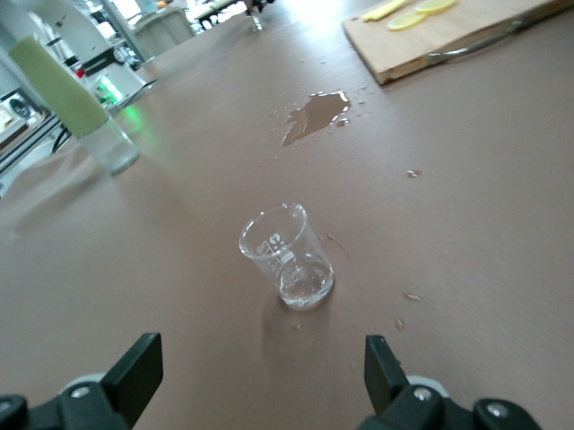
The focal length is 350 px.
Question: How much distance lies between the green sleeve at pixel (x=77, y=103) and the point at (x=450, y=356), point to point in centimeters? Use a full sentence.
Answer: Measured point to point, the green sleeve at pixel (x=77, y=103) and the point at (x=450, y=356) are 64.4 centimeters apart.

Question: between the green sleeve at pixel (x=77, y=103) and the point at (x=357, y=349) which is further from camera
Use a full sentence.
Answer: For the green sleeve at pixel (x=77, y=103) versus the point at (x=357, y=349), the deeper object is the green sleeve at pixel (x=77, y=103).

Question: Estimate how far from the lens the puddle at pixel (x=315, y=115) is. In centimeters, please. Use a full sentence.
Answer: The distance from the camera to the puddle at pixel (x=315, y=115) is 46.8 centimeters.

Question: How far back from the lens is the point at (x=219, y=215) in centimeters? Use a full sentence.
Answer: The z-distance from the camera to the point at (x=219, y=215) is 38.4 centimeters.

